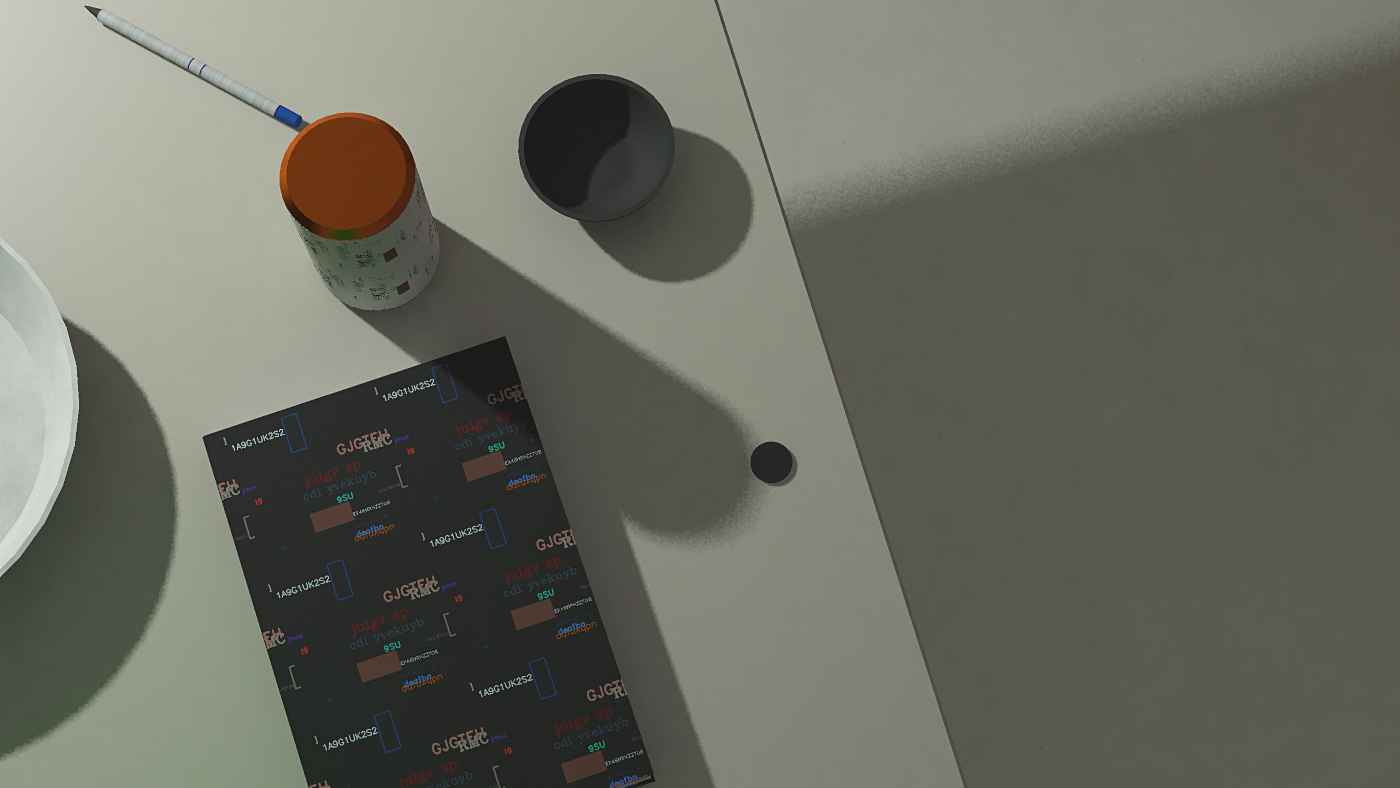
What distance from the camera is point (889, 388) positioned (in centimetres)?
218.8

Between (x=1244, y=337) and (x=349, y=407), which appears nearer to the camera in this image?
(x=349, y=407)

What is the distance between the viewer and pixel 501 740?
125.2 cm

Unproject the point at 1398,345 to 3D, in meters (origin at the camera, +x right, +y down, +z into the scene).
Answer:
(0.600, -0.042, 2.196)

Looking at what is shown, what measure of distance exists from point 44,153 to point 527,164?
263mm

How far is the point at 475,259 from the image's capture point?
1.35 meters

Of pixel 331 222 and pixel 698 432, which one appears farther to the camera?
pixel 698 432

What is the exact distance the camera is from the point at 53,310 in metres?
1.30

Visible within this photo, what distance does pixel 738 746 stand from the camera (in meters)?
1.28

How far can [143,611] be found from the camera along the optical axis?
1301 mm

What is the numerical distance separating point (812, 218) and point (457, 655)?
1.03 meters

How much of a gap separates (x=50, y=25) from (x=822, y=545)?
0.51 m

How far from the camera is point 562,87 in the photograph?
134.5cm

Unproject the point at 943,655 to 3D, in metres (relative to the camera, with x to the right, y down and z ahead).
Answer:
(0.203, 0.218, 2.126)

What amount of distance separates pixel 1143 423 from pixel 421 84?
97.9 centimetres

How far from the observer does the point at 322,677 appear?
1.26 meters

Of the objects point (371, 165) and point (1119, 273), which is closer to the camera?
point (371, 165)
